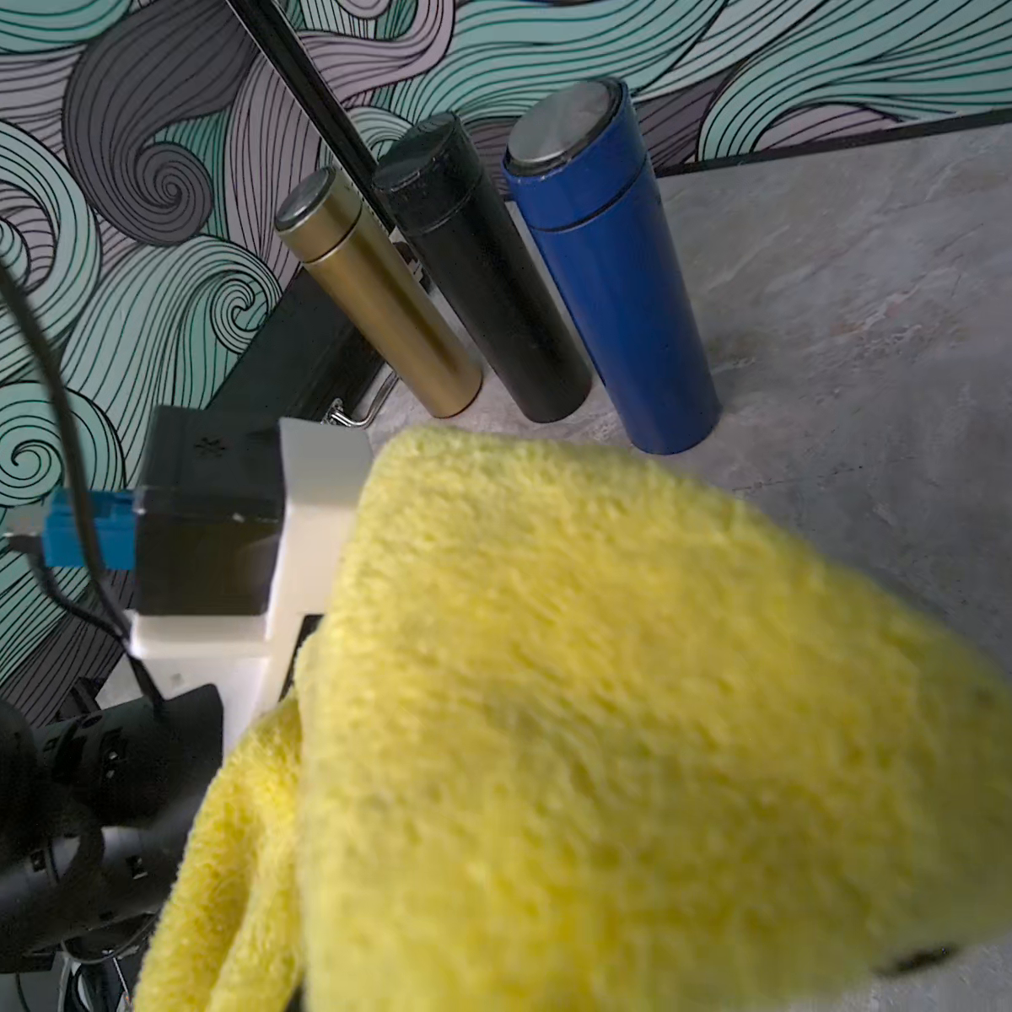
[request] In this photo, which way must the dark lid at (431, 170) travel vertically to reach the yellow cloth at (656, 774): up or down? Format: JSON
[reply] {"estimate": "down"}
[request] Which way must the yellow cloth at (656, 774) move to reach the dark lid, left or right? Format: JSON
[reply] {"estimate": "left"}
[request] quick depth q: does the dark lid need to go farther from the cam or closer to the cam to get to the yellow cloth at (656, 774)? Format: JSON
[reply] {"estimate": "closer"}
